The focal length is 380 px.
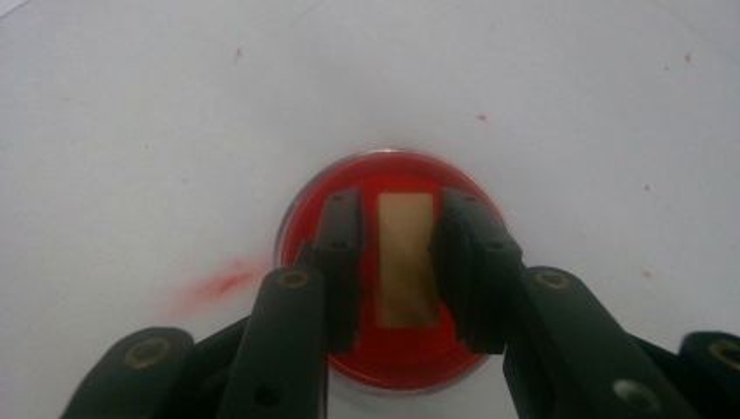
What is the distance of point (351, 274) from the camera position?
75 mm

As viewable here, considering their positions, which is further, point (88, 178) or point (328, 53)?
point (328, 53)

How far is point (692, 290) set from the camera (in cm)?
14.6

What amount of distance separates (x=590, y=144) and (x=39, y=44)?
0.726ft

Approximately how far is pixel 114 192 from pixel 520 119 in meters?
0.16

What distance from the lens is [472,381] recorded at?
129 millimetres

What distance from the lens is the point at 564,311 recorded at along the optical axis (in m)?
0.06

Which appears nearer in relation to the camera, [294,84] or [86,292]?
[86,292]

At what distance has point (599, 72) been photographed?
167mm

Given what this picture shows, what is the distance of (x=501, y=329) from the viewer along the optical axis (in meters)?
0.08

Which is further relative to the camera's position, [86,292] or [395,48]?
[395,48]

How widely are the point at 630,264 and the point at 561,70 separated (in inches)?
3.39

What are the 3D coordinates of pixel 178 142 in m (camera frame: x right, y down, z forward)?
(-0.070, -0.025, 0.140)

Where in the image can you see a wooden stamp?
(405, 259)

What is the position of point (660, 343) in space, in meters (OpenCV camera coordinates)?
(0.108, 0.050, 0.140)

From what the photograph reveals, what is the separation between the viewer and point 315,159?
0.471 feet

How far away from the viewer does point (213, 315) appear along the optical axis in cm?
12.6

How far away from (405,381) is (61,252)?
0.12 m
